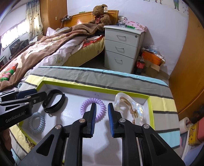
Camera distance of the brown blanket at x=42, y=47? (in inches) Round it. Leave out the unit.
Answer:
27
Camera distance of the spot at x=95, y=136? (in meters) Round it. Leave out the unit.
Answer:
0.12
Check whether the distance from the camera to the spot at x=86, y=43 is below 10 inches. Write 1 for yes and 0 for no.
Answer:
0
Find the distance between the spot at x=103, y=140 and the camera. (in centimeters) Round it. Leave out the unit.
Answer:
12
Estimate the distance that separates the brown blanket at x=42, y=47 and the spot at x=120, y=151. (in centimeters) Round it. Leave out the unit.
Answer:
114
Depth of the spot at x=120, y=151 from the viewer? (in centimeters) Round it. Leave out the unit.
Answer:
10
